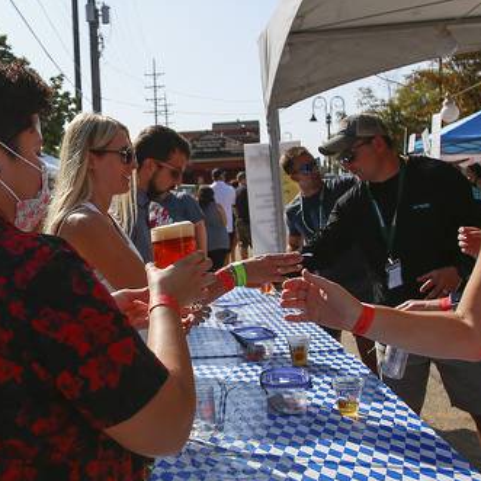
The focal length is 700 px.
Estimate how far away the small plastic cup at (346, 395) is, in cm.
241.6
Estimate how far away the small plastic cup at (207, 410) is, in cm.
229.1
